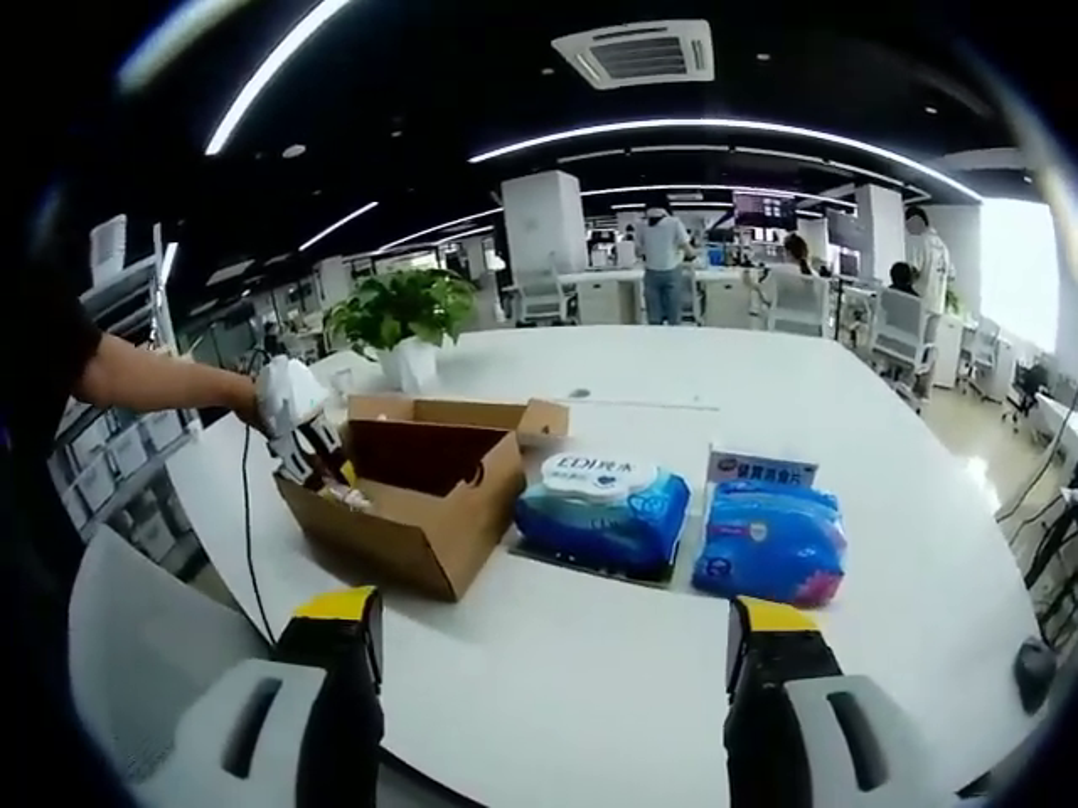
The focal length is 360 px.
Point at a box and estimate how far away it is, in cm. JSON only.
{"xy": [440, 470], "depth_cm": 41.7}
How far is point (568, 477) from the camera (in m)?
0.315
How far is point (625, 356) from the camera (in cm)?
83.0
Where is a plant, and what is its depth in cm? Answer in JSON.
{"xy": [425, 303], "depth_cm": 74.3}
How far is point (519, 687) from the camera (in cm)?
20.5
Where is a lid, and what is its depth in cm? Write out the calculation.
Location: (597, 478)
Edges: (540, 472), (651, 483)
Span in the image = sqrt((651 - 540)^2 + (483 - 472)^2) = 112 px
True span ≈ 10.2 cm
Distance = focal length * true span / span in the image = 360 * 10.2 / 112 = 32.8 cm
